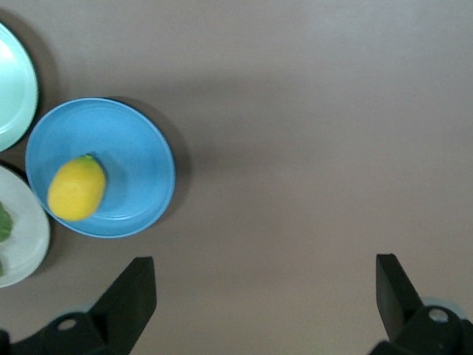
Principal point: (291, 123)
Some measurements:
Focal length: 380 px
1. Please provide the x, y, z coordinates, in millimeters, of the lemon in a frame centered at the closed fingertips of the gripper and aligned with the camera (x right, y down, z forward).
(-250, 20, 290)
